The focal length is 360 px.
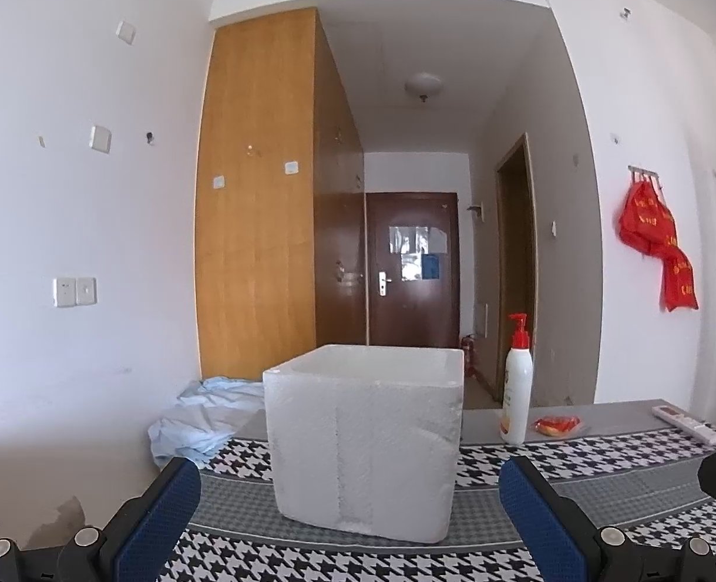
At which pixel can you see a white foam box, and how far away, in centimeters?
(363,444), 28.2 centimeters

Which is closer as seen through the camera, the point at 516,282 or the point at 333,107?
the point at 333,107

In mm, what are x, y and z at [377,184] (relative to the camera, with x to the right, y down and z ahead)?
(229, -1232, 4022)

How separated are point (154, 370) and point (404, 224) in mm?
3227

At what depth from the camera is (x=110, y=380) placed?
0.982 m

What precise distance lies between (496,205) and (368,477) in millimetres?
3090

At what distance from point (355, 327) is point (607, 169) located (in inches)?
88.16

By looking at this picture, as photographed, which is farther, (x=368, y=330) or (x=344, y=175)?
(x=368, y=330)

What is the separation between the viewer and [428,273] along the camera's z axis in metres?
3.970

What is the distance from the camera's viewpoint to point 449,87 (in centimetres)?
249.1

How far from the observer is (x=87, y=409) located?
85.3 centimetres

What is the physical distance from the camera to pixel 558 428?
486mm

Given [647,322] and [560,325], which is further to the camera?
[560,325]

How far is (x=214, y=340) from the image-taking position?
1603mm

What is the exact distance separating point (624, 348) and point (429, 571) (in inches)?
60.97

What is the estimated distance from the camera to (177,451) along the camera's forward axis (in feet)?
3.498

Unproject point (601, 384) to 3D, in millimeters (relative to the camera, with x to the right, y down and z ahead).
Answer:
(1087, 366, 1303)

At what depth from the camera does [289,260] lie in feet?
5.113
